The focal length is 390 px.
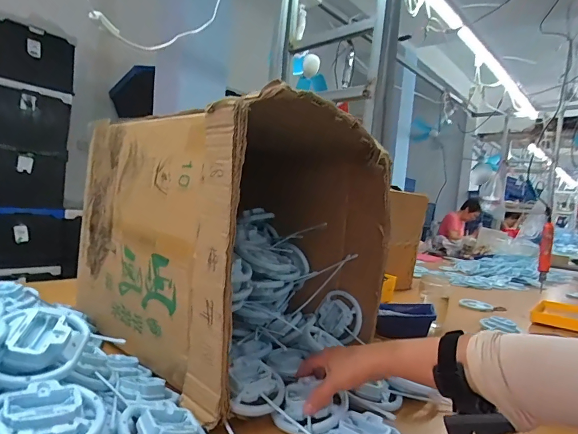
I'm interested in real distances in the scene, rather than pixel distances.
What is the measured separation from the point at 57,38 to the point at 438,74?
2.224 metres

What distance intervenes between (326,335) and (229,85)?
1.987 m

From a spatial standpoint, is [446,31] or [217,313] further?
[446,31]

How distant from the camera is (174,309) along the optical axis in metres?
0.536

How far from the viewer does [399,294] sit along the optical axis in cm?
141.4

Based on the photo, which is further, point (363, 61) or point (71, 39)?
point (71, 39)

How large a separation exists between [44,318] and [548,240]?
4.474ft

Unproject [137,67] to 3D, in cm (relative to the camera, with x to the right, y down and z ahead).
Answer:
(-99.3, -97.9, 254.4)

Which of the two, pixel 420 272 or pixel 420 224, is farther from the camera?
pixel 420 272

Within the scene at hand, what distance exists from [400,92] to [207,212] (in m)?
1.474

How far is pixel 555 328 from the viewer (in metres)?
1.042

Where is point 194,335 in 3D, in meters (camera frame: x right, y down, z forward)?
(-0.121, 0.153, 0.495)

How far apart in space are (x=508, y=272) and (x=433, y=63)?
3.272 ft

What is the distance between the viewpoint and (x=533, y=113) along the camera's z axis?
2107 millimetres

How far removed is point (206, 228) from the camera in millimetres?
473

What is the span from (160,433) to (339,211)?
560 mm

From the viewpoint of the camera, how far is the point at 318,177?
791 mm

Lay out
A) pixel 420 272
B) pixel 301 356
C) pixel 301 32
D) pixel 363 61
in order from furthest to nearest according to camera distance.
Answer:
pixel 420 272, pixel 363 61, pixel 301 32, pixel 301 356

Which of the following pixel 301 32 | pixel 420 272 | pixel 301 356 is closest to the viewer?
pixel 301 356

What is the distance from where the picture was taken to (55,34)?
2.350 metres

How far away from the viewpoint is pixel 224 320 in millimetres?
452

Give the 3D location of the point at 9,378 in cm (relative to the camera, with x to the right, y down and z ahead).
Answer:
(-27.3, 15.7, 37.4)

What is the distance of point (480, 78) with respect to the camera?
1560mm
